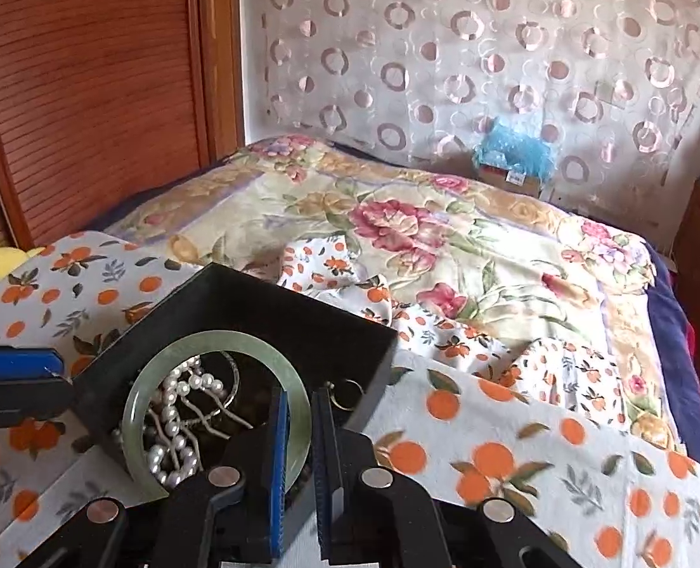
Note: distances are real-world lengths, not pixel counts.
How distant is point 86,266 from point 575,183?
1.937 metres

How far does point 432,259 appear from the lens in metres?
0.875

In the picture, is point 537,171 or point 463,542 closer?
point 463,542

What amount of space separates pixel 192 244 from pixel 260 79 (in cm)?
159.8

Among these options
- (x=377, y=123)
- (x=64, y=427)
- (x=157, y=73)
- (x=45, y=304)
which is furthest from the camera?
(x=377, y=123)

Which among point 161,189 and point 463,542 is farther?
point 161,189

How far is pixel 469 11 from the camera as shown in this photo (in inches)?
55.31

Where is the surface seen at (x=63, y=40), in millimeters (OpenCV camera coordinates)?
(-631, -589, 588)

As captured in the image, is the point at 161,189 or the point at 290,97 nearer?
the point at 161,189

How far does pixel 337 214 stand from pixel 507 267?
1.488ft

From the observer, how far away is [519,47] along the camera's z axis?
56.05 inches

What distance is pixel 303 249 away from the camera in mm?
800

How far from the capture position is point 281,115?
2067 mm

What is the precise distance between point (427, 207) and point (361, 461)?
3.505 feet

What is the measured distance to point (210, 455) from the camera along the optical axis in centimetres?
17.3

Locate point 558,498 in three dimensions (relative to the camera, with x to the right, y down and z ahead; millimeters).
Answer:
(127, 121, 179)

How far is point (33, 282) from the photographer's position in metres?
0.294

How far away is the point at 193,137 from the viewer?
1.149 m

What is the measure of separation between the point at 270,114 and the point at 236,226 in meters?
1.456

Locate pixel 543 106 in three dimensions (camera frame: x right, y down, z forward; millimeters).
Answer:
(930, -832, 1545)

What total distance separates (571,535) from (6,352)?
0.295 metres

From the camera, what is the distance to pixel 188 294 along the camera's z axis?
0.730ft

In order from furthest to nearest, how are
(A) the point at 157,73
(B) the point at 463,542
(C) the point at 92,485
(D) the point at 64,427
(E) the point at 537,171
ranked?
(E) the point at 537,171 > (A) the point at 157,73 > (D) the point at 64,427 > (C) the point at 92,485 > (B) the point at 463,542
